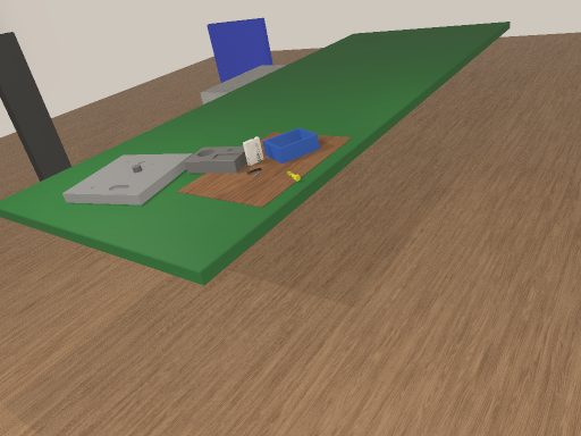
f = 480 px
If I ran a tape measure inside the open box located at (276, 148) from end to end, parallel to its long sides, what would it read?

3.5 in

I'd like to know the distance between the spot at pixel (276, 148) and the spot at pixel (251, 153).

2.4 in

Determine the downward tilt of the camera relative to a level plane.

28°

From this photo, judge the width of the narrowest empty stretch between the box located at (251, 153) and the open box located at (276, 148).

0.6 in

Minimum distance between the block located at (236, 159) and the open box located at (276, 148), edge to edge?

1.2 in

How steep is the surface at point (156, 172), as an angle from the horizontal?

1°

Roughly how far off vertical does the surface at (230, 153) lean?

89°

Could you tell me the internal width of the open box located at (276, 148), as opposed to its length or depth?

2.7 in

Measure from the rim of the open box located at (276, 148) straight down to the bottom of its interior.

1.1 in

